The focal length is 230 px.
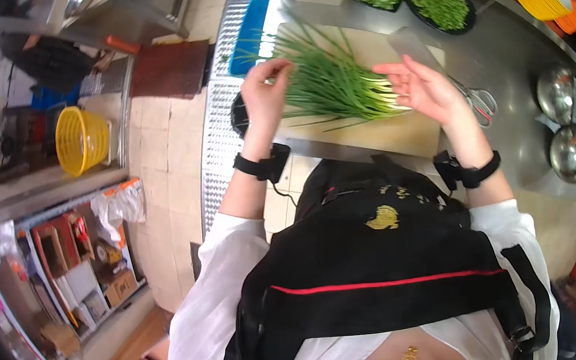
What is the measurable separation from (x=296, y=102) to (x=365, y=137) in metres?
0.176

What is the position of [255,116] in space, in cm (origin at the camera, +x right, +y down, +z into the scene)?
(-5.0, -9.4, 33.6)

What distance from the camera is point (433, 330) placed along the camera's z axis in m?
0.126

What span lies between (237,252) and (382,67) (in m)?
0.336

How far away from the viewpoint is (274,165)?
411 mm

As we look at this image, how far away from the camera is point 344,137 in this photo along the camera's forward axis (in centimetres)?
51.1

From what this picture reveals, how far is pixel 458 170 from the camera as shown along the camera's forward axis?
29.1cm

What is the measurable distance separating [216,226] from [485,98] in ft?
2.341

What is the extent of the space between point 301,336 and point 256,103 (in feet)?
0.969

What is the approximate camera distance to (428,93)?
0.900 feet

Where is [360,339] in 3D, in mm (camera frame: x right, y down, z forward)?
(50, 120, 138)

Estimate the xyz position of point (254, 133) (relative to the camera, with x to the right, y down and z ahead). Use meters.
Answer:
(-0.052, -0.069, 0.344)

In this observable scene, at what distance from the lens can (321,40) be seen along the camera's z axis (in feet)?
1.512

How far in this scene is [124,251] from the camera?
58.03 inches

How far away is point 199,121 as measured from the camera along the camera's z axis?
1363mm

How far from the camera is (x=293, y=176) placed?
1.365m

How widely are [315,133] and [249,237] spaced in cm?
30.3
